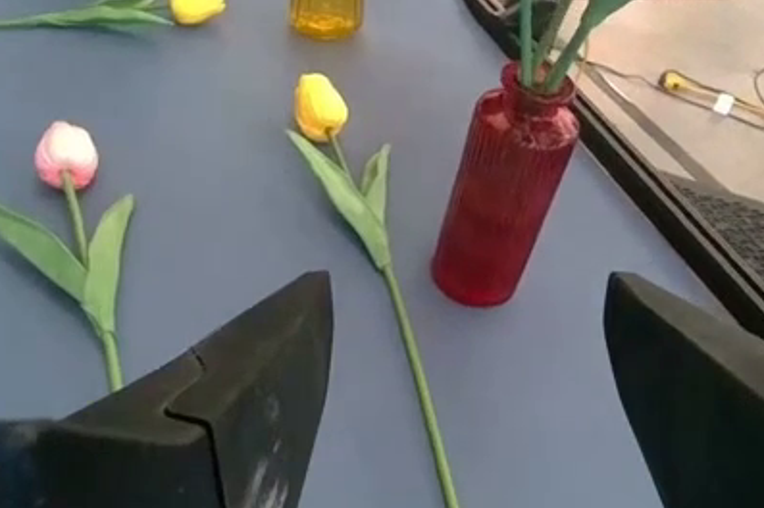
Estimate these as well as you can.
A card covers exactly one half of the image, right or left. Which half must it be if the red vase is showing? left
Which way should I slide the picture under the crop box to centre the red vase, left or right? left
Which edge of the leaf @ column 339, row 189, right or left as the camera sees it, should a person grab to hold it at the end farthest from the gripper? left
